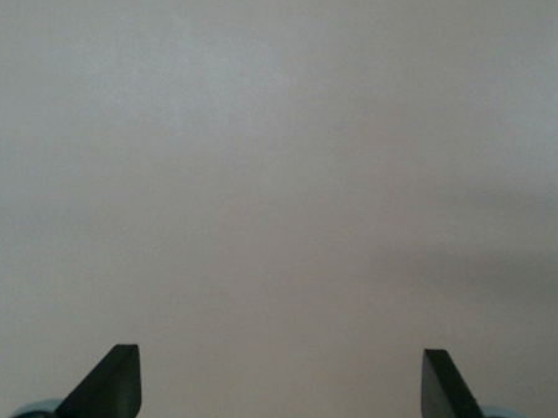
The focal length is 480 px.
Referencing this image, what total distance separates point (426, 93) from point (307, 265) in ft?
0.85

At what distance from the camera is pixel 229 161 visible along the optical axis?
612mm

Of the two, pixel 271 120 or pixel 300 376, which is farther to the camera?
pixel 300 376

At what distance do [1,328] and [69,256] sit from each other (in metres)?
0.15

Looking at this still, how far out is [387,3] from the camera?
1.810ft

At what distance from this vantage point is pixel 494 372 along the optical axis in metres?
0.61

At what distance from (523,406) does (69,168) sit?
2.193 feet

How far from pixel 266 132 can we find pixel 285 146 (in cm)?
2.9

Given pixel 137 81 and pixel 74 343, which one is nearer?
pixel 137 81

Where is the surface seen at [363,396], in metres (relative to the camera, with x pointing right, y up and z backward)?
(0.112, -0.248, -0.637)

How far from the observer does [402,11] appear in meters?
0.55

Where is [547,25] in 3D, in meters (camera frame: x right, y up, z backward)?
(0.314, 0.215, -0.529)

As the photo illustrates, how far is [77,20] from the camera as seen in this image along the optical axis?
2.003 ft

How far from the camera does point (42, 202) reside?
0.66 m

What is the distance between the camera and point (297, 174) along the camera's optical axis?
1.973ft

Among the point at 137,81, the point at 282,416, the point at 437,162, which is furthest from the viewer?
the point at 282,416

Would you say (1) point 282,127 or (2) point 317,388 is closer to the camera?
(1) point 282,127

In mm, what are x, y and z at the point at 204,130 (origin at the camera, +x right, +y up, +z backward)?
(-93, 100, -610)

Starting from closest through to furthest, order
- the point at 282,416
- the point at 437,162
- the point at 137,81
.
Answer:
the point at 437,162
the point at 137,81
the point at 282,416

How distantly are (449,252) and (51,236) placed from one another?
1.721 feet

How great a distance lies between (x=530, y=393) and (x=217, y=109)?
542mm

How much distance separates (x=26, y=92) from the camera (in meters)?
0.64

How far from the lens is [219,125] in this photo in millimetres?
606
